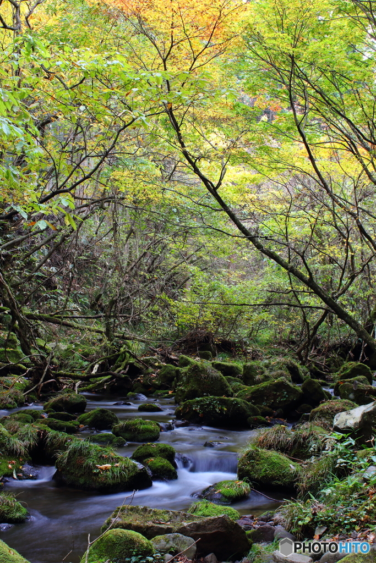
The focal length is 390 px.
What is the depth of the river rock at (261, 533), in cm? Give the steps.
Edge pixels: (247, 535), (273, 534)
Physical span ≈ 28.5 cm
Span in the image = √((273 − 247)² + (535 − 534)²) = 26 px
Distance = focal length × physical span ÷ span in the image = 390 × 28.5 ÷ 26 = 427.5 cm
